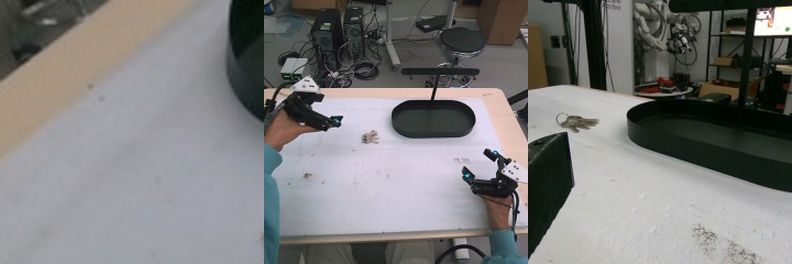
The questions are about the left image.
In this picture, how far from the camera is the spot at column 73, row 46?
47.2 centimeters
Range to the spot at column 164, row 94?
38.6 centimeters
How far from the camera would you say the spot at column 107, row 164 is?
35.5 centimeters
Estimate the real-world distance between the spot at column 107, row 164 and the spot at column 73, row 46.
14.8 centimeters
